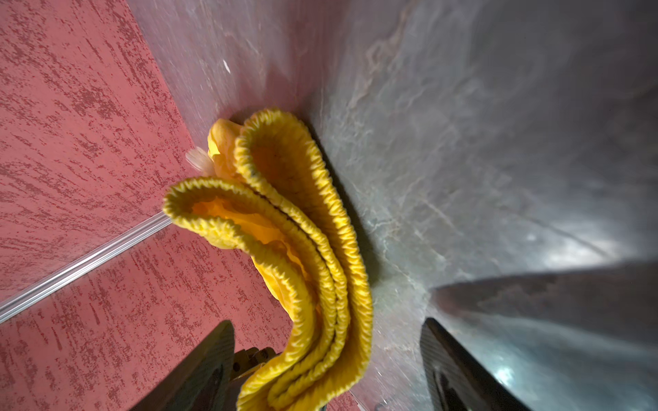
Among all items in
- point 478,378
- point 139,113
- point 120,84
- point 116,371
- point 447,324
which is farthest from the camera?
point 116,371

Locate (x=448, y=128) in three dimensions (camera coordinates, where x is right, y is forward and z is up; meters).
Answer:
(0.029, 0.055, 0.016)

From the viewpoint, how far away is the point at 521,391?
0.082m

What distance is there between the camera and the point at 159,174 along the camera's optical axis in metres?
0.621

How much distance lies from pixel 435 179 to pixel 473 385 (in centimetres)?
5.3

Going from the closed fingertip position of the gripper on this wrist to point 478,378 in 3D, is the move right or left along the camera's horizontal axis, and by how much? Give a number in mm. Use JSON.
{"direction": "right", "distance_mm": 43}

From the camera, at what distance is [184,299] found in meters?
0.703

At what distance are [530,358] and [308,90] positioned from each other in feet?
0.370

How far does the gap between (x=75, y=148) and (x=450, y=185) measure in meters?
0.622

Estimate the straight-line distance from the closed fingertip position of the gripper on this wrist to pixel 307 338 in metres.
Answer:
0.014

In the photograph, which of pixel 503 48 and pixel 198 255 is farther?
pixel 198 255

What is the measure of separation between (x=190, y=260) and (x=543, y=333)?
0.857 meters

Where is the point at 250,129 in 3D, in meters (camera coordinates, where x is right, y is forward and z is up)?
(-0.030, 0.090, 0.026)

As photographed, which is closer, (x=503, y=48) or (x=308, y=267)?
(x=503, y=48)

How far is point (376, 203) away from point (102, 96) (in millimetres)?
531

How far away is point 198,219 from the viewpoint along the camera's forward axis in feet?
0.310

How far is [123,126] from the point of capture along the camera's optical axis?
458mm

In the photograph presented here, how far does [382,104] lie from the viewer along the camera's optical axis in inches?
2.60

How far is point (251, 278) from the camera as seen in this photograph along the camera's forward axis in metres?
0.764

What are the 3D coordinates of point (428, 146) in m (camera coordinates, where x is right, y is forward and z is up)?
(0.027, 0.061, 0.013)

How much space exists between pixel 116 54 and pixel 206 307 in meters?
0.628

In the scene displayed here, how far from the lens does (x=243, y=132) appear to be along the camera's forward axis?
0.091 metres

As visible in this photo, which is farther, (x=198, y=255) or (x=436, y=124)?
(x=198, y=255)

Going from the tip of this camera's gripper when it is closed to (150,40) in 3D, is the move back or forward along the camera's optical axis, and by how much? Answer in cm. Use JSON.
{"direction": "forward", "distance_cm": 20.8}

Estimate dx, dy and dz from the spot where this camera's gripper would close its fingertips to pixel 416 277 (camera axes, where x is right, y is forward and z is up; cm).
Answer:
(4.0, 0.4, 2.0)

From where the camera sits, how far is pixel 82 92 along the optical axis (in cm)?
37.0

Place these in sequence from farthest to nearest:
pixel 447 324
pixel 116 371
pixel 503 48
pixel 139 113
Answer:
pixel 116 371, pixel 139 113, pixel 447 324, pixel 503 48
